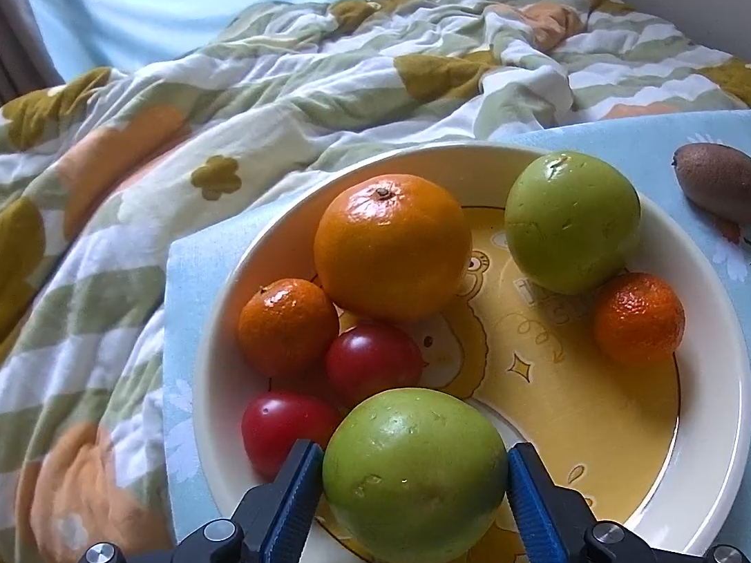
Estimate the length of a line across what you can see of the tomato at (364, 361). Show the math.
True size ≈ 3.2 cm
Endpoints: (327, 374), (417, 345)
Size in pixels = sqrt((417 - 327)^2 + (374 - 345)^2) = 95 px
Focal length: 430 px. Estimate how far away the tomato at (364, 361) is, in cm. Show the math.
Distance from the camera = focal length * true size / size in pixels = 430 * 3.2 / 95 = 14.5 cm
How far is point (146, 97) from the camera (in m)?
0.48
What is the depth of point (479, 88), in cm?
52.0
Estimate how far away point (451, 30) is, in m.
0.67
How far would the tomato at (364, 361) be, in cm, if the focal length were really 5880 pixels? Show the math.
Distance from the camera = focal length * true size / size in pixels = 5880 * 3.2 / 95 = 198.1 cm
